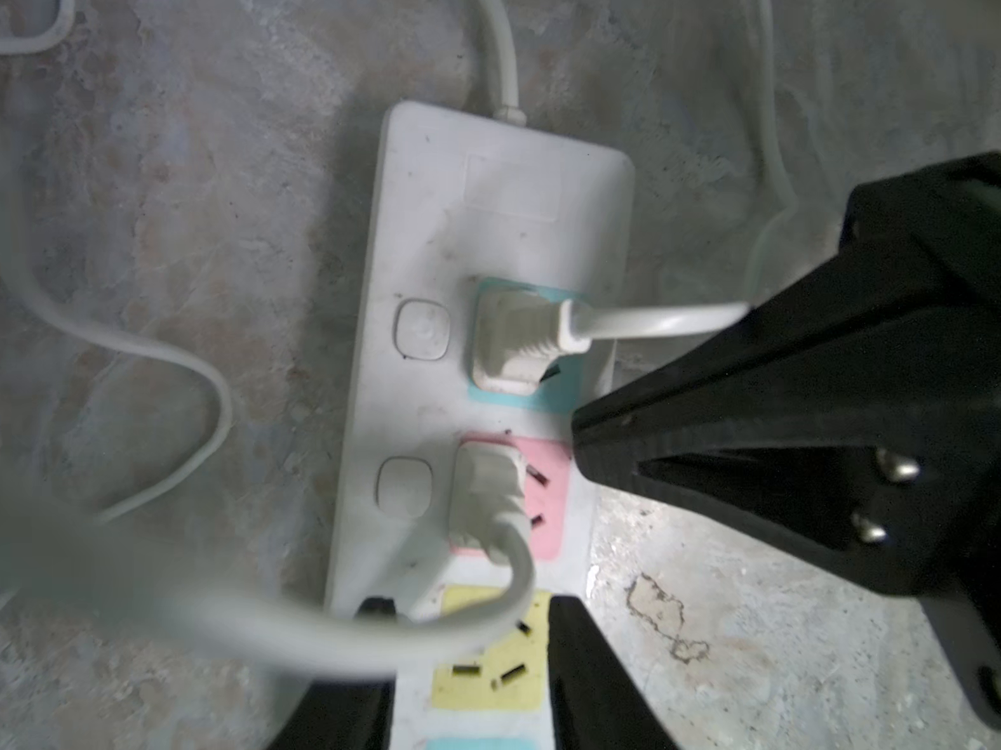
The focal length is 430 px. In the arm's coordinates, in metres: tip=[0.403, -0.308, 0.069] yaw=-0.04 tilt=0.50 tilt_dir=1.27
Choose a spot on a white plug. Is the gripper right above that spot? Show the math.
White plug: pixel (489, 466)
Where the gripper would land: (458, 555)
Gap right in the picture ≈ 0.007 m
Gap up in the picture ≈ 0.026 m
Picture right, in the arm's axes = (cos(yaw), sin(yaw)) = (cos(-0.04), sin(-0.04)) = (0.999, -0.040)
Picture up, in the arm's axes = (-sin(yaw), cos(yaw)) = (0.040, 0.999)
Move = gap right * picture right + gap up * picture up = 0.007 * (0.999, -0.040) + 0.026 * (0.040, 0.999) = (0.008, 0.026) m
New position = tip + move = (0.403, -0.308) + (0.008, 0.026) = (0.411, -0.282) m
Length of the move = sqrt(0.008^2 + 0.026^2) = 0.027 m
Lined up (within 0.02 m)? 0.027 >= 0.02, so no
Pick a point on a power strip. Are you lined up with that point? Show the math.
Power strip: pixel (498, 201)
Where the gripper would land: (458, 555)
Gap right in the picture ≈ 0.011 m
Gap up in the picture ≈ 0.097 m
Picture right, in the arm's axes = (cos(yaw), sin(yaw)) = (cos(-0.04), sin(-0.04)) = (0.999, -0.040)
Picture up, in the arm's axes = (-sin(yaw), cos(yaw)) = (0.040, 0.999)
Move = gap right * picture right + gap up * picture up = 0.011 * (0.999, -0.040) + 0.097 * (0.040, 0.999) = (0.015, 0.096) m
New position = tip + move = (0.403, -0.308) + (0.015, 0.096) = (0.418, -0.212) m
Length of the move = sqrt(0.015^2 + 0.096^2) = 0.097 m
Lined up (within 0.02 m)? 0.097 >= 0.02, so no
